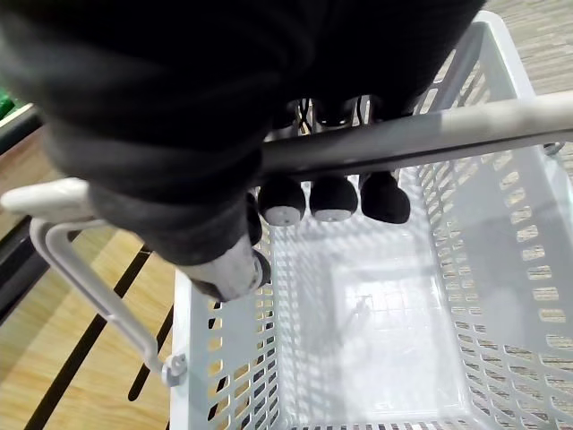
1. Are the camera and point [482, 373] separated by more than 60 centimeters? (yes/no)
No
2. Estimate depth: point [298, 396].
31.3 centimeters
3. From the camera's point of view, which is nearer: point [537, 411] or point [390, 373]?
Point [537, 411]
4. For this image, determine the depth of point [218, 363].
20.9 centimeters
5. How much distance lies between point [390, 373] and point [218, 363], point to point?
20.5 centimeters
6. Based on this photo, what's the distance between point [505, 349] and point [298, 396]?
21.2 centimeters
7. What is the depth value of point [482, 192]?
21.7 centimeters
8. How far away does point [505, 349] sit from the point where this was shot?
21.2 centimeters
